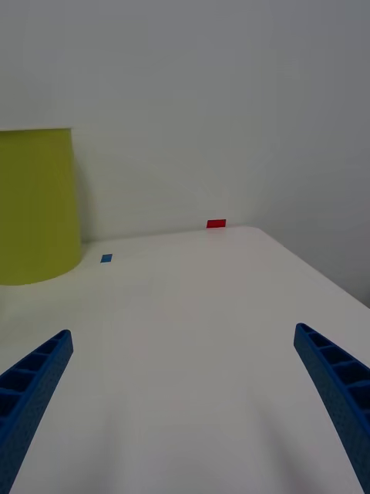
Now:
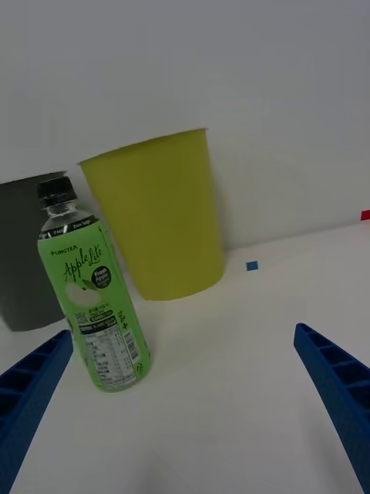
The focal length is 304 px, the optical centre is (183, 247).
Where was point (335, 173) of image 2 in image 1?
[190, 187]
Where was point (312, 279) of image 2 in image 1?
[150, 274]
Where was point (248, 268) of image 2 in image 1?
[102, 260]
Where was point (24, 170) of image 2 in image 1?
out of view
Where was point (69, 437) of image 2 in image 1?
out of view
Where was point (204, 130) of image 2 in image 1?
[70, 129]
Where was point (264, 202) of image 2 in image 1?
[129, 202]
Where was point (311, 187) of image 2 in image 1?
[170, 195]
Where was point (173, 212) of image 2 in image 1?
[30, 202]
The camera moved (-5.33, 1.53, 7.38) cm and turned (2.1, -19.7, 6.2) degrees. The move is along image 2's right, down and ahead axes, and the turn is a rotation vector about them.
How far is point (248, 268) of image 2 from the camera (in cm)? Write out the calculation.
Same point in image 1: (102, 260)
Lens distortion: small
Corrected for the turn = (102, 260) rotated by (-2.1, 19.7, -6.2) degrees = (211, 274)
Shift in x = 211 − 248 = -37 px
Pixels from centre = 211 − 183 = 28 px
Depth = (focal length × move right − pixels from centre × move ahead) ÷ shift = (304 × (-5.33) − 28 × 7.38) ÷ (-37) = (-1620.32 − 206.64) ÷ (-37) = -1826.96 ÷ (-37) = 49.4 cm
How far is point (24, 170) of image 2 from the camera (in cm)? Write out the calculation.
Same point in image 1: out of view, so can't triangulate
Estimated depth ≈ 60.0 cm
